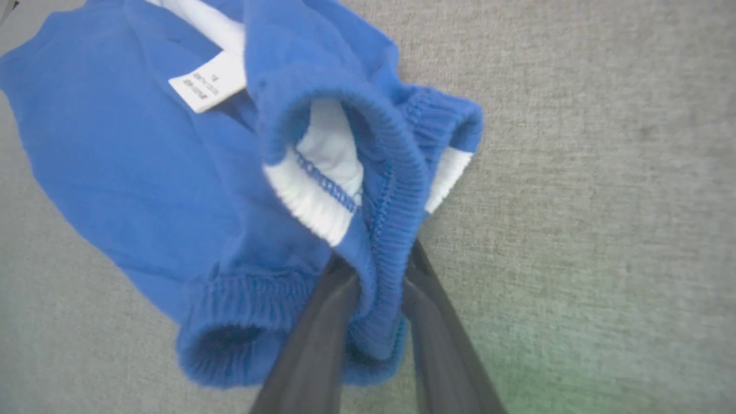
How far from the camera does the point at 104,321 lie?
0.481 ft

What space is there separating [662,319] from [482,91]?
0.280ft

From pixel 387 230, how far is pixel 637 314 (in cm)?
7.4

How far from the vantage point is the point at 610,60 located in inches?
3.41

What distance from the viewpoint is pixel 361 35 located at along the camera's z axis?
104 mm

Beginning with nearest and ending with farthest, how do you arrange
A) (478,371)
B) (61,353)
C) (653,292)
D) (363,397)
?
(478,371) < (653,292) < (363,397) < (61,353)

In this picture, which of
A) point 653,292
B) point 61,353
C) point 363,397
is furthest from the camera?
point 61,353

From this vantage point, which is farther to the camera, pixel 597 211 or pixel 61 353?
pixel 61 353

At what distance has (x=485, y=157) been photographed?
95 mm

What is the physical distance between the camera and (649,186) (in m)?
0.08

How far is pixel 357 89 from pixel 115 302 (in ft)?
0.56

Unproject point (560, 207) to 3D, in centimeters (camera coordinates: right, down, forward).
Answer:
(5.9, 0.1, 8.6)

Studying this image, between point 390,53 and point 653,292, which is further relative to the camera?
point 390,53

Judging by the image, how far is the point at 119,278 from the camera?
0.14m

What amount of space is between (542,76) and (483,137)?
0.090 ft

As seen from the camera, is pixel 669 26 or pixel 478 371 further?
pixel 669 26

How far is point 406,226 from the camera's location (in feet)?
0.26

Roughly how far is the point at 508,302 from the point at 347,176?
0.06m

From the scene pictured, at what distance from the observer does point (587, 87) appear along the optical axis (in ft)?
0.29

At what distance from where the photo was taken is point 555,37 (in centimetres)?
9.3

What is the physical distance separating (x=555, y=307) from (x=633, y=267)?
0.02m

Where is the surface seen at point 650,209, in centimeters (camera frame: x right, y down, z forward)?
(8.1, 0.1, 7.8)

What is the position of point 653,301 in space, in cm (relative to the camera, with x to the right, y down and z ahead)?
(7.9, 2.7, 7.6)
